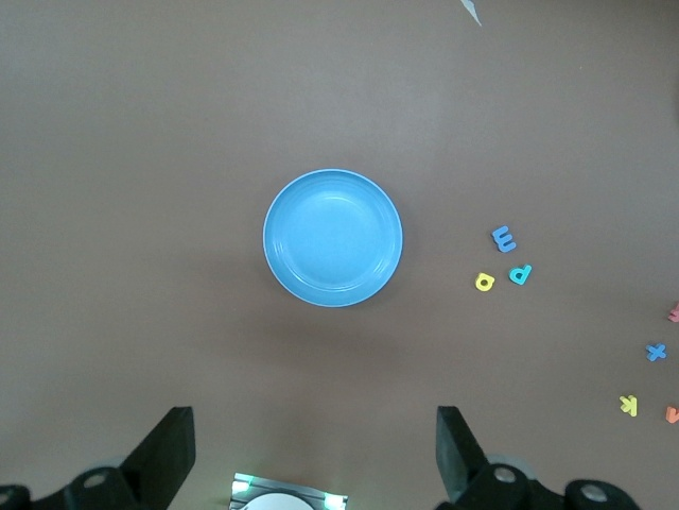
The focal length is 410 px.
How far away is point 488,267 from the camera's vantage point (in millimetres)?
611

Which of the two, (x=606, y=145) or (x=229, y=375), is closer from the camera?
(x=606, y=145)

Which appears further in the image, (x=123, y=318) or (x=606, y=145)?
(x=123, y=318)

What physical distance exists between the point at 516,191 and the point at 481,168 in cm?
6.2

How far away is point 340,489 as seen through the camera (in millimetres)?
689

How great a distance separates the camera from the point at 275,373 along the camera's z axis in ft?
2.131

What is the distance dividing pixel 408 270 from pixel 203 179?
1.081 ft

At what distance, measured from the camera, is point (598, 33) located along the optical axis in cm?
54.4

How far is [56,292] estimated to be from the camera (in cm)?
63.3

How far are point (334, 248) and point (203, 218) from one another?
199 mm

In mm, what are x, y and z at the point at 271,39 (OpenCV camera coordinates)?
(-97, -298, 555)

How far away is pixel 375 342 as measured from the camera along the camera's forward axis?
637mm

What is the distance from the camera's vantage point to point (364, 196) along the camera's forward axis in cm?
58.6

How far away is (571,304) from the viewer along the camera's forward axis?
24.37 inches

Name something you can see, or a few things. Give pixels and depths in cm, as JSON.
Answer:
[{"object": "blue plate", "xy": [331, 237], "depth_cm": 60.0}]

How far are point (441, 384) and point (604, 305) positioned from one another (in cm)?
27.3

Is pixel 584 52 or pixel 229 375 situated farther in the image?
pixel 229 375

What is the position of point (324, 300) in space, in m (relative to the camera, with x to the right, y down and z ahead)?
(-0.027, 0.059, 0.605)
